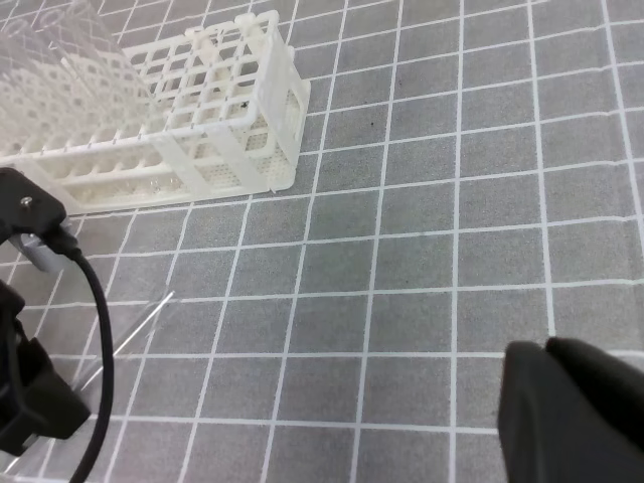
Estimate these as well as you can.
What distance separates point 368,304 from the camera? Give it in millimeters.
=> About 342 millimeters.
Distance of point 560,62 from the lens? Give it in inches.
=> About 15.2 inches.
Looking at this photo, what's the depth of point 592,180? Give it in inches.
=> About 13.3 inches.
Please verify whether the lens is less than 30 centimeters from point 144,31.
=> Nope.
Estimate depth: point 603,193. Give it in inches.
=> About 13.0 inches.
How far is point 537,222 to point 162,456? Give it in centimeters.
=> About 24.0 centimeters.
